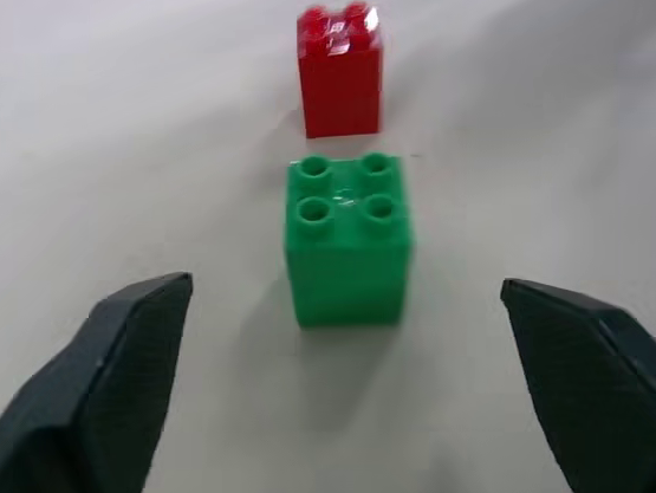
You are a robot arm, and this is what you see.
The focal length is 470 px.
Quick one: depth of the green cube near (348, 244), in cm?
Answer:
The depth is 11.9 centimeters.
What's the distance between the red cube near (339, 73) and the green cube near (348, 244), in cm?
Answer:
Close to 9.7 centimeters.
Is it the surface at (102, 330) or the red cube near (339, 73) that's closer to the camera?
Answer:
The surface at (102, 330), by the look of it.
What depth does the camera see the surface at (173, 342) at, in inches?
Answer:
3.4 inches, roughly.
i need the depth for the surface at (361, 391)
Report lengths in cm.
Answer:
Maybe 12.5 centimeters.
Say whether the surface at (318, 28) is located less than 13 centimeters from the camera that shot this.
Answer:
No.
